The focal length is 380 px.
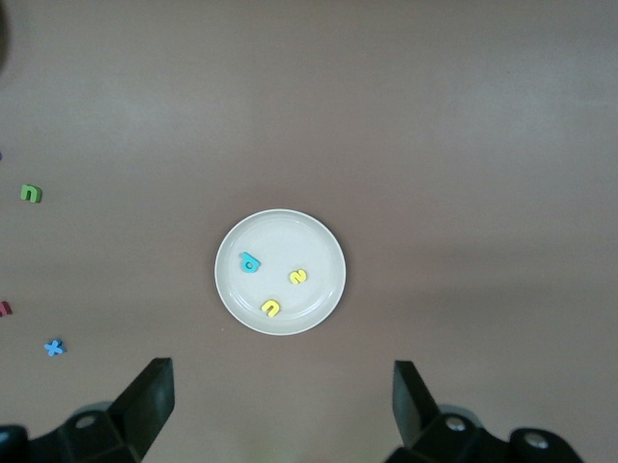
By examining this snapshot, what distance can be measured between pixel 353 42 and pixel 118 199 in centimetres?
42.1

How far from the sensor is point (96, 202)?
1.874 feet

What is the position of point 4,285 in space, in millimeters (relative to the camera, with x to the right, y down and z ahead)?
(-494, 84, 595)

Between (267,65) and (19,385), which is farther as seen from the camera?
(19,385)

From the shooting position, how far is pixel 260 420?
0.64 m

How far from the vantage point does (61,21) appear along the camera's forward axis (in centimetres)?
52.5

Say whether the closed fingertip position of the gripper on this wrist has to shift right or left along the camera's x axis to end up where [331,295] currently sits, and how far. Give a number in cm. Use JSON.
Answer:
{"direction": "right", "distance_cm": 4.2}

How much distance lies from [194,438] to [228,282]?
0.30 m

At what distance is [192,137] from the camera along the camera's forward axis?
55.4 cm

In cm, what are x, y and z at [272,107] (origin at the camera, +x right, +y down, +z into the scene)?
(-5.6, -18.4, 54.6)

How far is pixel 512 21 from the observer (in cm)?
52.4

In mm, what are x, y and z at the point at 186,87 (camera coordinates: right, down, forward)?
(-181, -212, 541)

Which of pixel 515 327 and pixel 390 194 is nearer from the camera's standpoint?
pixel 390 194

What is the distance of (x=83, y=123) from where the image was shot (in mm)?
550

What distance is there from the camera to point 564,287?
1.945ft

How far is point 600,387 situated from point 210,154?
2.431 feet

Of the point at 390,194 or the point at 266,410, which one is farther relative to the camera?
the point at 266,410

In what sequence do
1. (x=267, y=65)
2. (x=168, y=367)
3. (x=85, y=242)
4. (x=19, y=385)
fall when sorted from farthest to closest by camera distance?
(x=19, y=385) → (x=85, y=242) → (x=267, y=65) → (x=168, y=367)

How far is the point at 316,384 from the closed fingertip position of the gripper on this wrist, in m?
0.50

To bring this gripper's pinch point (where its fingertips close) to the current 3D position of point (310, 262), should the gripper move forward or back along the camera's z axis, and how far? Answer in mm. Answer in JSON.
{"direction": "forward", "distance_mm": 417}

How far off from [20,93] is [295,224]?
1.466 feet

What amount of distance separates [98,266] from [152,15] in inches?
15.12

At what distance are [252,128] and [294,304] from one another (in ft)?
0.91

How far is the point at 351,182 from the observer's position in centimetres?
56.5

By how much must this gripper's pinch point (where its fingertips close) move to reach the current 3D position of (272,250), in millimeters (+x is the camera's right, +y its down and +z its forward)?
(-49, -33, 415)

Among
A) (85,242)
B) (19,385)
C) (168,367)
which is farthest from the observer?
(19,385)

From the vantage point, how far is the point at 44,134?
1.815 feet
